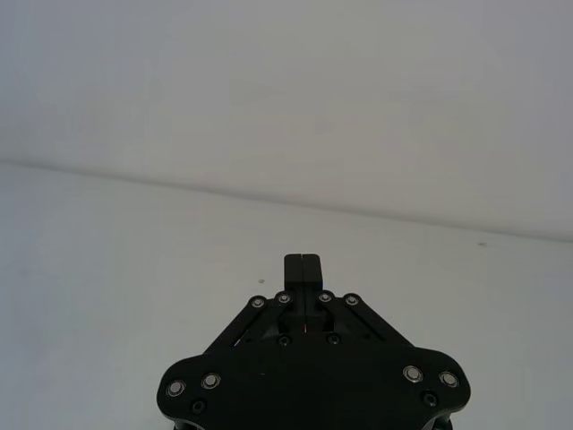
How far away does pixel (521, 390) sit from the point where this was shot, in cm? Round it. About 28 centimeters.
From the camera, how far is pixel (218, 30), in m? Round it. 0.42 meters from the camera.
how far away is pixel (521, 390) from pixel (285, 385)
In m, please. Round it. Approximately 0.27 meters.
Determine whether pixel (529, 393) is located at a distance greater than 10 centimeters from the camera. Yes
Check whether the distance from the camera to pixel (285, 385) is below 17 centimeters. Yes
